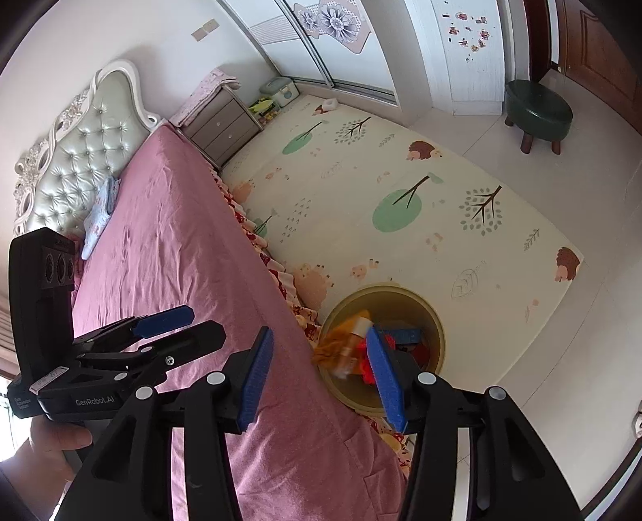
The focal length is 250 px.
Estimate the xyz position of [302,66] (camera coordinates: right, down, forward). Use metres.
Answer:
(-0.114, -1.259, 1.249)

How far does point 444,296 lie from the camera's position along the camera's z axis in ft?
2.345

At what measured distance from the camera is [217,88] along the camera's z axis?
1.196m

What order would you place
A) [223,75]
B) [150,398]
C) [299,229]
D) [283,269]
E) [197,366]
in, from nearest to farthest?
1. [150,398]
2. [197,366]
3. [283,269]
4. [299,229]
5. [223,75]

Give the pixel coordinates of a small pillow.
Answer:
[101,211]

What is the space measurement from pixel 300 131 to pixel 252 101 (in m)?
0.725

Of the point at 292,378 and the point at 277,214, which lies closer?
the point at 292,378

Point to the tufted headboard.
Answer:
[81,159]

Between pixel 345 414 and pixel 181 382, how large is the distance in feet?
1.024

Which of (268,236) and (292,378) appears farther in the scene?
(268,236)

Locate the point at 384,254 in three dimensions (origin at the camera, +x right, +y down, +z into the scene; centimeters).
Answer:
(22.3, -2.2, 85.6)

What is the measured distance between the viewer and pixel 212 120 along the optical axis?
131.5 cm

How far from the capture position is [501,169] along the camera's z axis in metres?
0.779

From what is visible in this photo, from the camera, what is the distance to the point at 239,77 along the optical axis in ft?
4.785

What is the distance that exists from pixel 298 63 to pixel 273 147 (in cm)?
62.8

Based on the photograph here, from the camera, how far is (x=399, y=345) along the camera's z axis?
675 millimetres

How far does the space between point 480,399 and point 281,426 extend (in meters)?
0.294

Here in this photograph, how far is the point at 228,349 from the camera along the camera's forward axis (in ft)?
1.173

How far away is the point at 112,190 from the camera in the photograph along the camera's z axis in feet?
3.834
